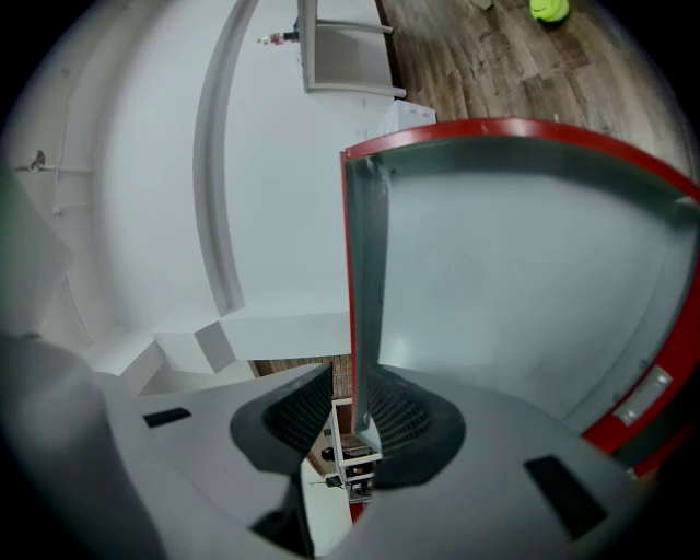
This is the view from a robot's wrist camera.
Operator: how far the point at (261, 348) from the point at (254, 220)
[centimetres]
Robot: 94.2
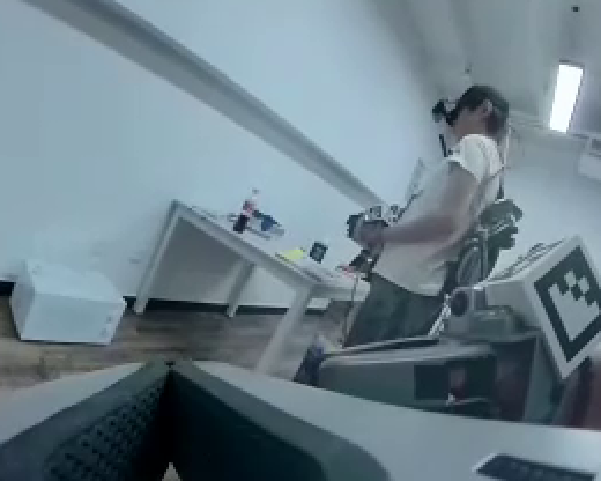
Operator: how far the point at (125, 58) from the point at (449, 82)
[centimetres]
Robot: 380.6
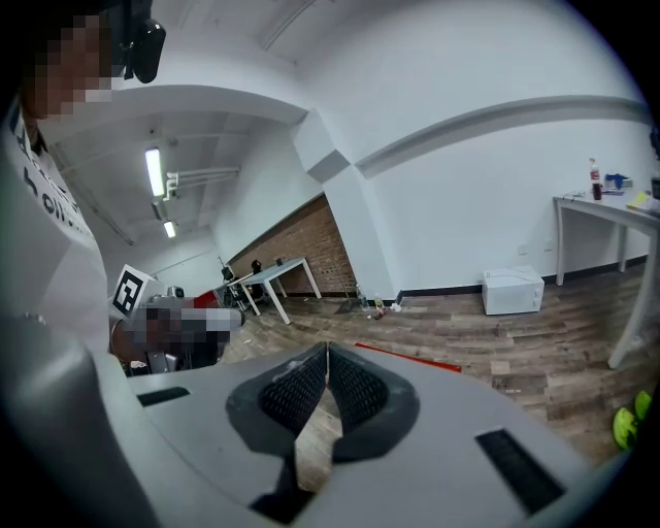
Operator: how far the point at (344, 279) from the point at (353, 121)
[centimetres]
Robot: 179.8
